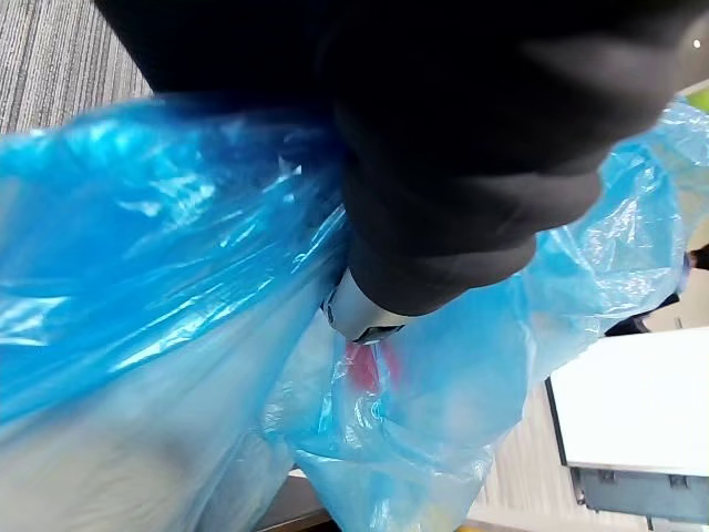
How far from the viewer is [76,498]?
102 mm

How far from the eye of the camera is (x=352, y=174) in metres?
0.069

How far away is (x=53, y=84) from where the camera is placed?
50.6cm

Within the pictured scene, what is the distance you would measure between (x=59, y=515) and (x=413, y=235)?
0.437ft

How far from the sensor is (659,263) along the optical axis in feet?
0.424

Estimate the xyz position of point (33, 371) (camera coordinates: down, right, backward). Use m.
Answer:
(0.026, -0.089, -0.090)

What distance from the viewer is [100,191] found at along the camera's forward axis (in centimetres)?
8.3

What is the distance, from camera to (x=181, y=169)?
0.084 m

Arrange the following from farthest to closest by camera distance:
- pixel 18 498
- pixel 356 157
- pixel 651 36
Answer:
pixel 18 498, pixel 356 157, pixel 651 36

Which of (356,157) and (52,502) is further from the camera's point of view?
(52,502)

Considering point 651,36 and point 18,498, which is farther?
point 18,498

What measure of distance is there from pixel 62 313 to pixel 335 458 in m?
0.110

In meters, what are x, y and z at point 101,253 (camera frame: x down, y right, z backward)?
(-0.006, -0.070, -0.089)

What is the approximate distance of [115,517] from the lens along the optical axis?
0.108 m

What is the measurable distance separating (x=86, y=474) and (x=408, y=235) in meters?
0.122

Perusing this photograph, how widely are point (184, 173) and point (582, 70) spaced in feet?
0.275

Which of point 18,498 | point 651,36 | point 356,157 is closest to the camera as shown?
point 651,36

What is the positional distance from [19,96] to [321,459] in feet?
2.185

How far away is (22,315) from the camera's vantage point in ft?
0.292

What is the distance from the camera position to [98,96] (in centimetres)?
54.7

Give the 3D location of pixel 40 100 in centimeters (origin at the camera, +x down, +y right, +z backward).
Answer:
(-25.8, -47.6, -49.0)

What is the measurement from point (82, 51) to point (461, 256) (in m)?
0.763

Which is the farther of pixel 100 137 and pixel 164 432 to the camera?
pixel 164 432
